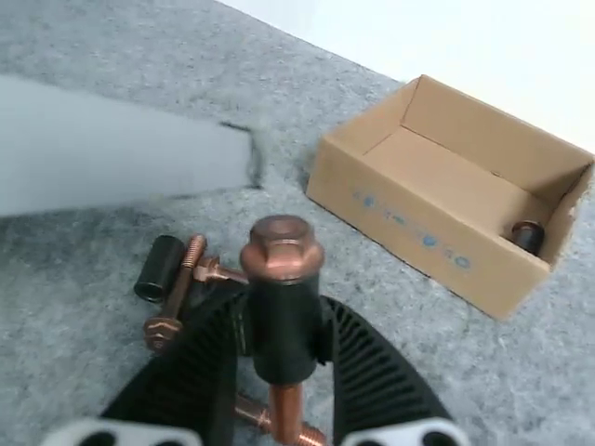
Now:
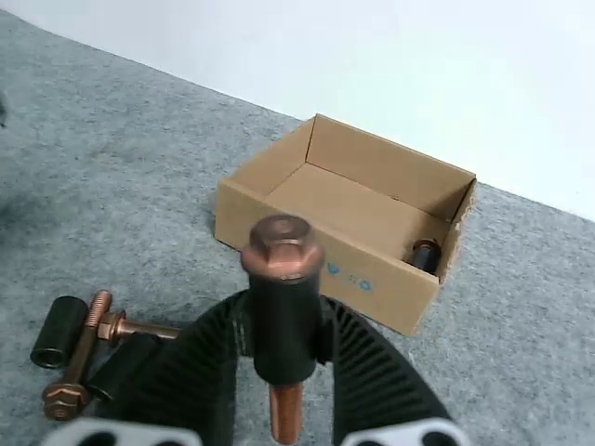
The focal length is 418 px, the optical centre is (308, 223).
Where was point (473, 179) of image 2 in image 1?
[591, 162]
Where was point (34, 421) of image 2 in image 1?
[137, 349]
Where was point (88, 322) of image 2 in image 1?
[185, 263]
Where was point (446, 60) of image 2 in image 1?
[576, 24]
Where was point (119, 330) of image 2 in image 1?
[213, 274]
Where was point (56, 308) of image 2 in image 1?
[157, 245]
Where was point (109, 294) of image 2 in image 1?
[204, 238]
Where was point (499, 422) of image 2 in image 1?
[592, 423]
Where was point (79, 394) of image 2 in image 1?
[177, 329]
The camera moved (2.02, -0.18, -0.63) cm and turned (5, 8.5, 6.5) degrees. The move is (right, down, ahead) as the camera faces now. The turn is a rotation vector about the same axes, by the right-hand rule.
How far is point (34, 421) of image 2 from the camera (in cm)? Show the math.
Match in image 1: (137, 349)
Lens distortion: small
Corrected for the turn = (137, 349) rotated by (-5, -8.5, -6.5) degrees = (72, 426)
Parallax in x = 72 − 34 = 38 px
Pixels from centre = 72 − 308 = -236 px
Depth = (focal length × move right − pixels from centre × move ahead) ÷ parallax = (418 × 2.02 − (-236) × (-0.63)) ÷ 38 = (844.36 − 148.68) ÷ 38 = 695.68 ÷ 38 = 18.3 cm
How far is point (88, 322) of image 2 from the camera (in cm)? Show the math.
Match in image 1: (185, 263)
Lens distortion: small
Corrected for the turn = (185, 263) rotated by (-5, -8.5, -6.5) degrees = (120, 322)
Parallax in x = 120 − 88 = 32 px
Pixels from centre = 120 − 308 = -188 px
Depth = (focal length × move right − pixels from centre × move ahead) ÷ parallax = (418 × 2.02 − (-188) × (-0.63)) ÷ 32 = (844.36 − 118.44) ÷ 32 = 725.92 ÷ 32 = 22.7 cm
